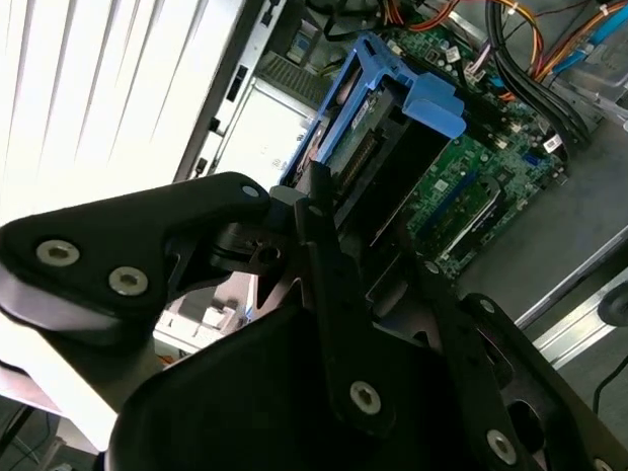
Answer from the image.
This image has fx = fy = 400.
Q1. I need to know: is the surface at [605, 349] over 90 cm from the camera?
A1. yes

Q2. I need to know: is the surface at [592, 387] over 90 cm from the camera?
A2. yes

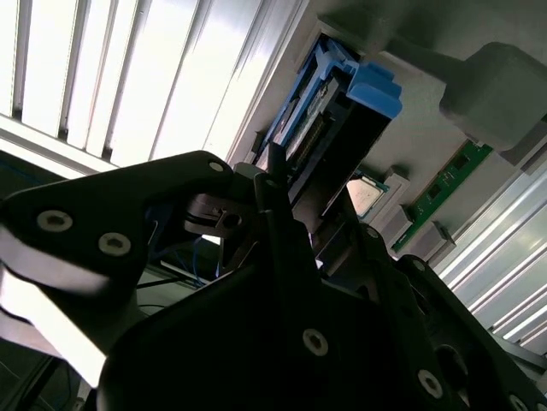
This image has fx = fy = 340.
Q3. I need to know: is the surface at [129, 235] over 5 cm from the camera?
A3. yes

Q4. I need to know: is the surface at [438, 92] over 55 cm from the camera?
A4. no

